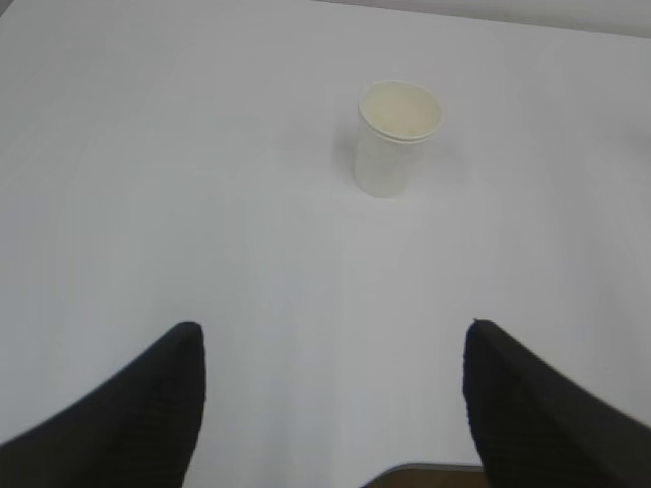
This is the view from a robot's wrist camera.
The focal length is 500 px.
Could you tell me the width of the cup?
A) 7.9 inches
B) 4.2 inches
C) 2.2 inches
D) 14.8 inches
C) 2.2 inches

If you measured the cup with a tape, what would you get along its longest side?
A) 4.0 inches
B) 2.5 inches
A) 4.0 inches

